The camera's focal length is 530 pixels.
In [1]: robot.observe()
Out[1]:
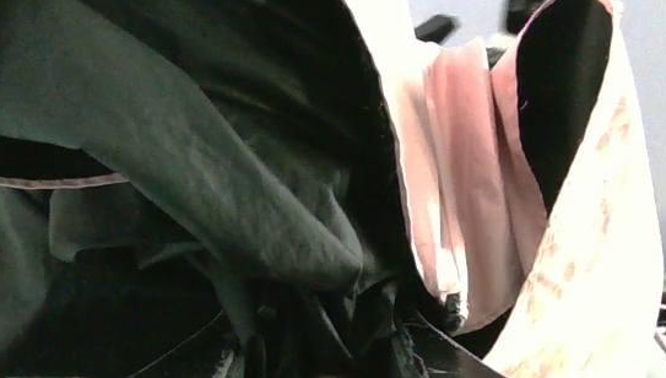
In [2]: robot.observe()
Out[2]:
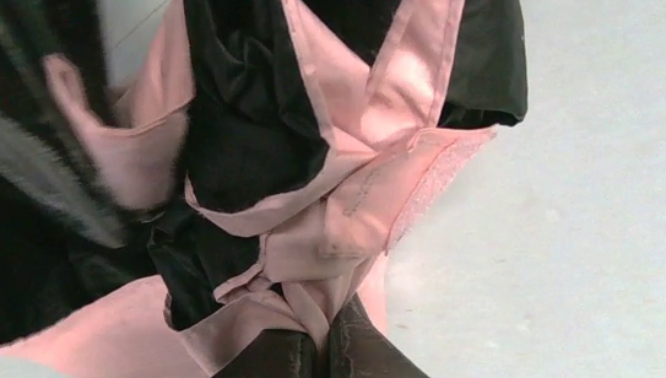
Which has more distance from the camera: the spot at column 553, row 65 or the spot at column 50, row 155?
The spot at column 553, row 65.
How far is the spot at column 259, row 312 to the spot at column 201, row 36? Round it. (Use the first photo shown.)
5 cm.
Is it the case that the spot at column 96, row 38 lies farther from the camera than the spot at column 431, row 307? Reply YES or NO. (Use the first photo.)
NO.
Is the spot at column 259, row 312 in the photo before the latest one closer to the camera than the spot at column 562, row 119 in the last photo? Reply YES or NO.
YES.
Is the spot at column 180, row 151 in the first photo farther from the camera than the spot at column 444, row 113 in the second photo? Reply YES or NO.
NO.
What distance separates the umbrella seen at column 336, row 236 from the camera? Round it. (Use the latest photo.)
11 cm.
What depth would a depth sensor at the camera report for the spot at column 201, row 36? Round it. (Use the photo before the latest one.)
9 cm.
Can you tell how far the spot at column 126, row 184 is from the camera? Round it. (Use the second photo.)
11 cm.
